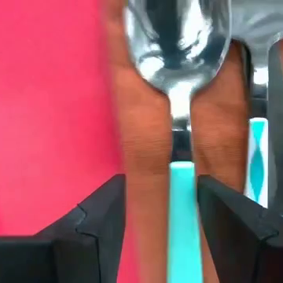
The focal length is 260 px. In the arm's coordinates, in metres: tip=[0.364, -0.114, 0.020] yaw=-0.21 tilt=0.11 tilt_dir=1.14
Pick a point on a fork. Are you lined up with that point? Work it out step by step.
Fork: at (269, 19)
Going straight down, the gripper lands at: (165, 185)
Gap right in the picture: about 0.040 m
Gap up in the picture: about 0.069 m
Picture right, in the arm's axes = (cos(yaw), sin(yaw)) = (cos(-0.21), sin(-0.21)) = (0.978, -0.208)
Picture up, in the arm's axes = (-sin(yaw), cos(yaw)) = (0.208, 0.978)
Move = gap right * picture right + gap up * picture up = 0.040 * (0.978, -0.208) + 0.069 * (0.208, 0.978) = (0.053, 0.059) m
New position = tip + move = (0.364, -0.114) + (0.053, 0.059) = (0.417, -0.055) m
Distance to move = sqrt(0.053^2 + 0.059^2) = 0.079 m
Lined up (within 0.02 m)? 0.079 >= 0.02, so no
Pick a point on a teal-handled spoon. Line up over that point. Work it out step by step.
Teal-handled spoon: at (179, 47)
Going straight down, the gripper lands at: (165, 185)
Gap right in the picture: about 0.005 m
Gap up in the picture: about 0.058 m
Picture right, in the arm's axes = (cos(yaw), sin(yaw)) = (cos(-0.21), sin(-0.21)) = (0.978, -0.208)
Picture up, in the arm's axes = (-sin(yaw), cos(yaw)) = (0.208, 0.978)
Move = gap right * picture right + gap up * picture up = 0.005 * (0.978, -0.208) + 0.058 * (0.208, 0.978) = (0.017, 0.056) m
New position = tip + move = (0.364, -0.114) + (0.017, 0.056) = (0.381, -0.058) m
Distance to move = sqrt(0.017^2 + 0.056^2) = 0.059 m
Lined up before the move (within 0.02 m)? 0.059 >= 0.02, so no
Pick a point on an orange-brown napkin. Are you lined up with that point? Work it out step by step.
Orange-brown napkin: at (145, 134)
Going straight down, the gripper lands at: (165, 185)
Gap right in the picture: about -0.009 m
Gap up in the picture: about 0.022 m
Picture right, in the arm's axes = (cos(yaw), sin(yaw)) = (cos(-0.21), sin(-0.21)) = (0.978, -0.208)
Picture up, in the arm's axes = (-sin(yaw), cos(yaw)) = (0.208, 0.978)
Move = gap right * picture right + gap up * picture up = -0.009 * (0.978, -0.208) + 0.022 * (0.208, 0.978) = (-0.004, 0.023) m
New position = tip + move = (0.364, -0.114) + (-0.004, 0.023) = (0.360, -0.091) m
Distance to move = sqrt((-0.004)^2 + 0.023^2) = 0.023 m
Lined up (within 0.02 m)? 0.023 >= 0.02, so no
